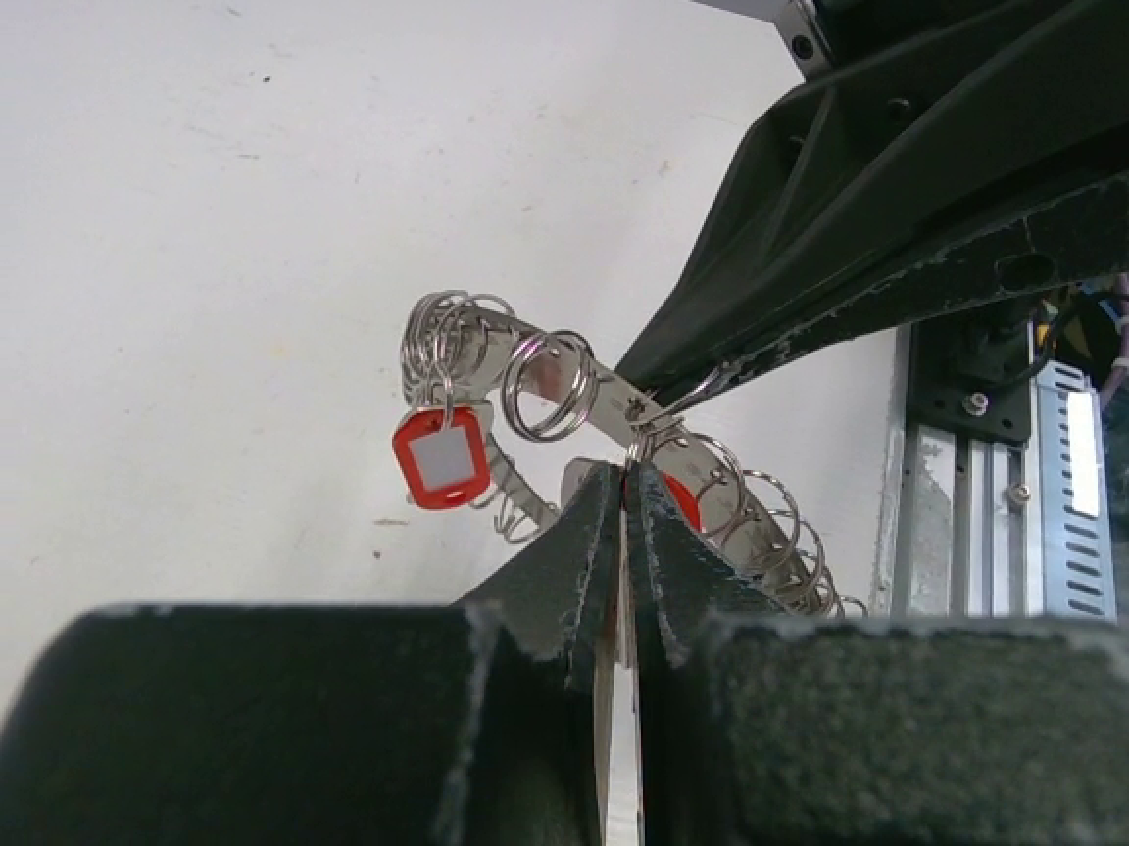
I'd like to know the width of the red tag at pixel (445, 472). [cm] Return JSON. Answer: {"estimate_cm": 2.1}
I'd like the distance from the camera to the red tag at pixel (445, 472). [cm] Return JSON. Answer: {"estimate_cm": 18.8}
